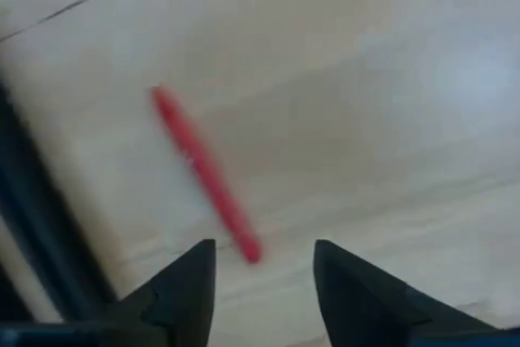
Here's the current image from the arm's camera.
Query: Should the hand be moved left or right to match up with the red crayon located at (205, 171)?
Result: Left
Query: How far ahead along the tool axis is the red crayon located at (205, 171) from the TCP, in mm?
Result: 53 mm
